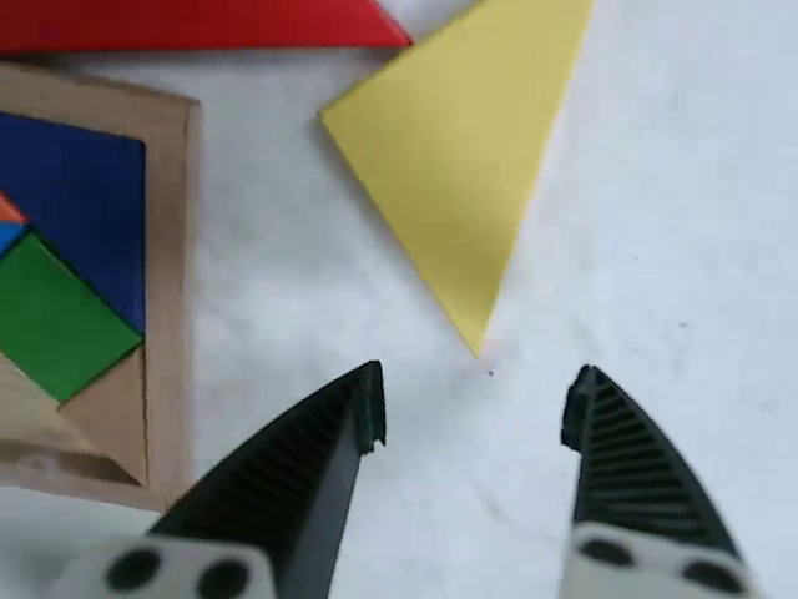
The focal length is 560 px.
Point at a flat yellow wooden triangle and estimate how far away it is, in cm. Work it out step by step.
Location: (468, 150)
Endpoints: (324, 108), (537, 179)
Apparent size = √((537 - 324)² + (179 - 108)²) = 225 px
True size ≈ 5.0 cm
Distance = focal length · true size / apparent size = 560 · 5.0 / 225 = 12.4 cm
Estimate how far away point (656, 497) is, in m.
0.09
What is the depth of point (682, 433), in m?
0.16
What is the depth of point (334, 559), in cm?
10.0
